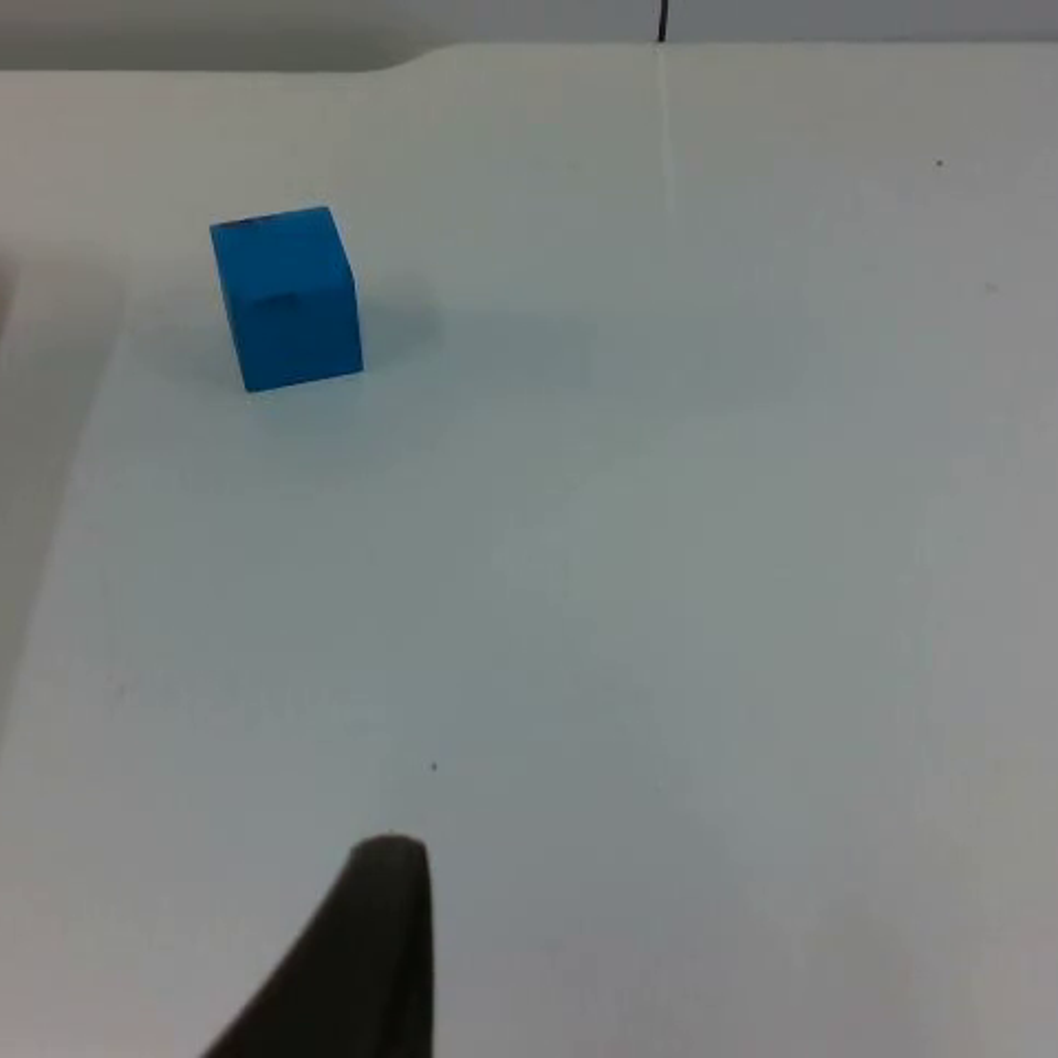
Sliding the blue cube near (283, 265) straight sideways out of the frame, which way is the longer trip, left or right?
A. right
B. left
A. right
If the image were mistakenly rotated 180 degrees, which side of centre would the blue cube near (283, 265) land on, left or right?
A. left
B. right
B. right
